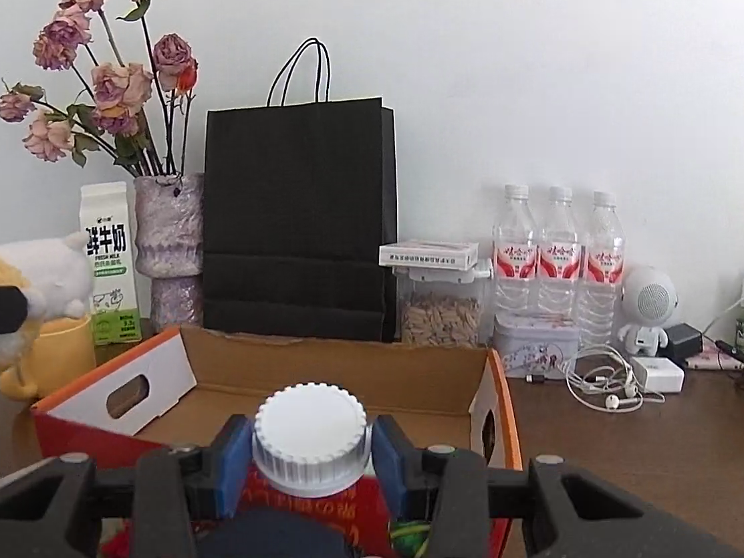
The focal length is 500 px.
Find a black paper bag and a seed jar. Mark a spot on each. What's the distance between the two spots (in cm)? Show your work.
Black paper bag: at (298, 222), depth ~ 62.5 cm
Seed jar: at (438, 309), depth ~ 58.7 cm
Difference in the image plane ~ 20.2 cm
Depth difference = 62.5 - 58.7 = 3.8 cm
Straight-line distance = sqrt(difference in the image plane**2 + depth difference**2) = sqrt(20.2**2 + 3.8**2) = 20.6 cm
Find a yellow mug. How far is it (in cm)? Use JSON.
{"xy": [64, 355], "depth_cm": 49.7}
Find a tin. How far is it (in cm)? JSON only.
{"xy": [535, 352], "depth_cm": 54.2}
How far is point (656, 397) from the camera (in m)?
0.469
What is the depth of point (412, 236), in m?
0.692
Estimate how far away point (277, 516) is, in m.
0.248
